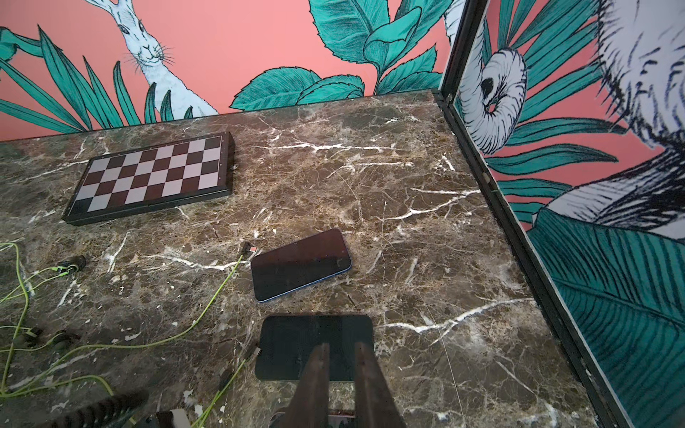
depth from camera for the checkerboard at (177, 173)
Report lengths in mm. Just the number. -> 445
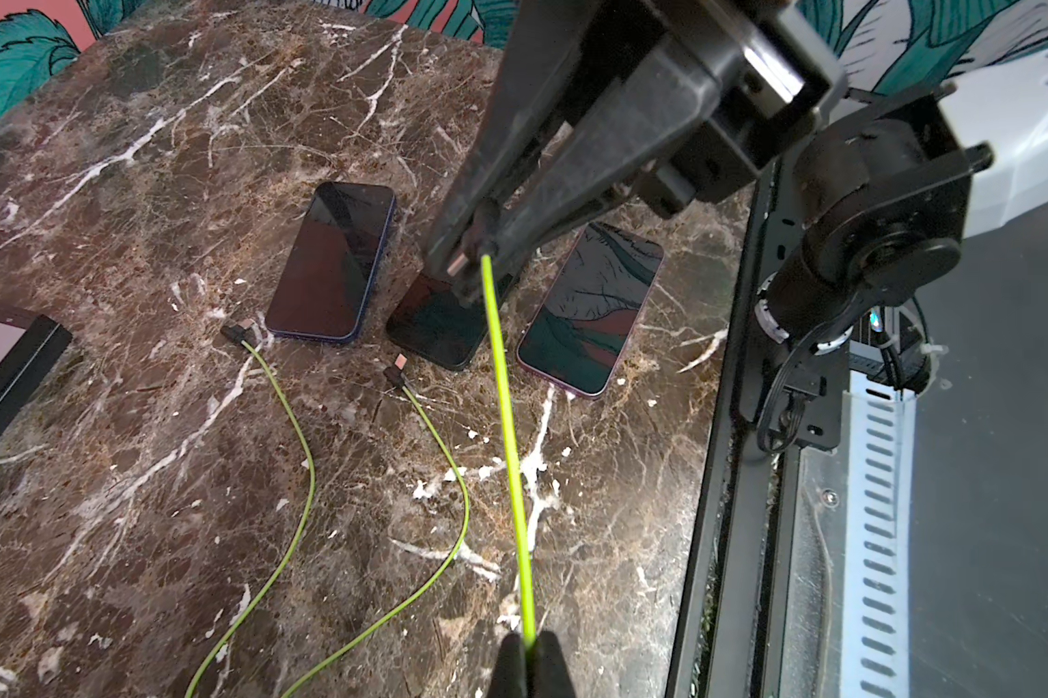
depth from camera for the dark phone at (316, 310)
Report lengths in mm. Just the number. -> 352
